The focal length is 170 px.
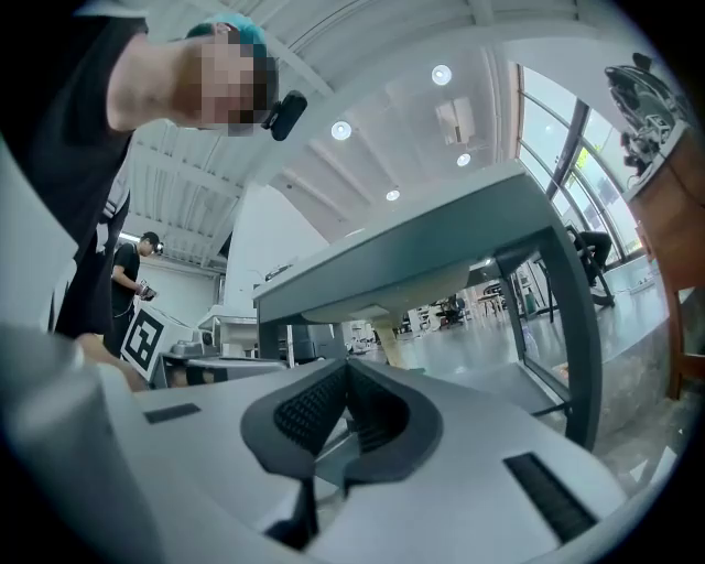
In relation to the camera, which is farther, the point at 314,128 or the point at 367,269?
the point at 314,128

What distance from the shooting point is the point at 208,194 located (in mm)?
2027

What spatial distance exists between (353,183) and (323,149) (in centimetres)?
177.7

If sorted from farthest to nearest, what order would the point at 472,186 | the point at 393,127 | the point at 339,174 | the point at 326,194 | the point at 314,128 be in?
the point at 326,194 > the point at 339,174 > the point at 393,127 > the point at 314,128 > the point at 472,186

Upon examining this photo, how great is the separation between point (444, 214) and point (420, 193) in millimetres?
7396

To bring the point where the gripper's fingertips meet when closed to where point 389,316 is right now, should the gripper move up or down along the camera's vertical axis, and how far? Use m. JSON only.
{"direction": "down", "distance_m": 0.038}

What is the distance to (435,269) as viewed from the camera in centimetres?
19.7

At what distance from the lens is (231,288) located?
131.9 centimetres

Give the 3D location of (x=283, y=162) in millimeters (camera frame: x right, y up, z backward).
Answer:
(-824, 1414, -1708)

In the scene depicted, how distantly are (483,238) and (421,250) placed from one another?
78 mm

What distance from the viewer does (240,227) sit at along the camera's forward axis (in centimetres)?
156.3

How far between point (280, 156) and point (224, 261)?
311.6 centimetres

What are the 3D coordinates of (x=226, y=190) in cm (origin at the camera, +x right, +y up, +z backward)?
(-181.4, 128.6, -191.5)

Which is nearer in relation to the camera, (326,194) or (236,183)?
(236,183)

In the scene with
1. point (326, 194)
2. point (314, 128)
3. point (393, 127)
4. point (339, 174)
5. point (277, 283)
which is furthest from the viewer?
point (326, 194)

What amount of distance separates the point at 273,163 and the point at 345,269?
7.180ft

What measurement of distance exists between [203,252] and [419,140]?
6.98 meters

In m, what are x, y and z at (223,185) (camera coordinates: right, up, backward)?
(-1.860, 1.348, -1.875)

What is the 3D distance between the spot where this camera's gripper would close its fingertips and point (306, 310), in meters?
0.23

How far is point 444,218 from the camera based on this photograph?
7.63 inches

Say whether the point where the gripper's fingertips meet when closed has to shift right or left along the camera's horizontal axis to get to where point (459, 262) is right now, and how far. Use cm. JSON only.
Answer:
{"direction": "right", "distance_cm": 14.2}

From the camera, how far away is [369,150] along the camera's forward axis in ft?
15.40

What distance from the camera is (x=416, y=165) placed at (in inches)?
206.17

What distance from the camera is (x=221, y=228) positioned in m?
2.51

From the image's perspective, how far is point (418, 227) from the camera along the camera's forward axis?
0.21 m

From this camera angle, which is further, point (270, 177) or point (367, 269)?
point (270, 177)

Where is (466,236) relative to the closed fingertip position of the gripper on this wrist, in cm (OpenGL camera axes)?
(14.7, 10.4, -7.0)
